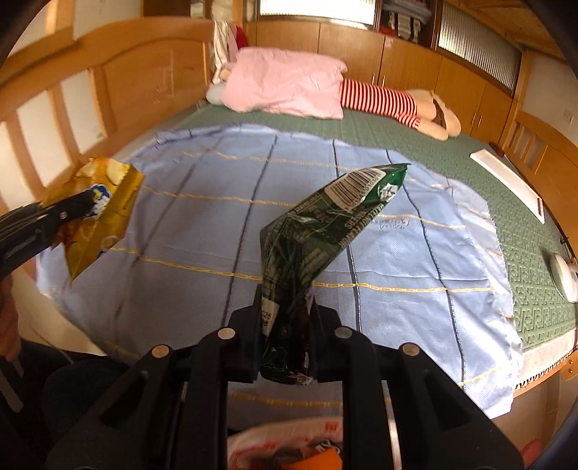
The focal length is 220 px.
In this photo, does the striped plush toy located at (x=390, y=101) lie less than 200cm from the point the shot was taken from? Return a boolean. true
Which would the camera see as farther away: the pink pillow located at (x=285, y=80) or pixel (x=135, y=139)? the pink pillow located at (x=285, y=80)
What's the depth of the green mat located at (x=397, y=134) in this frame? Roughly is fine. 74cm
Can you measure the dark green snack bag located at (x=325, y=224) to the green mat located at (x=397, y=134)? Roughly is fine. 87cm
